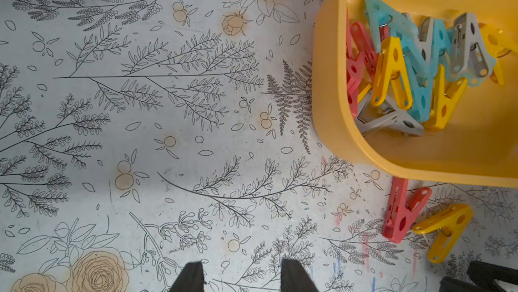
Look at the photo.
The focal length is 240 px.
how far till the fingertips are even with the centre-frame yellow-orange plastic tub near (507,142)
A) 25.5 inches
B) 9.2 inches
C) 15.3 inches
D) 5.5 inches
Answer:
D
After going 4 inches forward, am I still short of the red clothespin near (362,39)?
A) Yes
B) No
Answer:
A
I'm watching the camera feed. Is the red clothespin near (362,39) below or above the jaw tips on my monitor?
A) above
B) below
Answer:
A
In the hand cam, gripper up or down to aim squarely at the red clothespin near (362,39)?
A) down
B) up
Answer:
B
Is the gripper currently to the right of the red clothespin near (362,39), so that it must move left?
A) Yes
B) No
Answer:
B
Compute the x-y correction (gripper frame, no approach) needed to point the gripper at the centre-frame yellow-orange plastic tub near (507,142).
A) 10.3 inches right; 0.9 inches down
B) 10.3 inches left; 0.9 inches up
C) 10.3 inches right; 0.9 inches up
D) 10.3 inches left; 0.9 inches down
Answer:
A
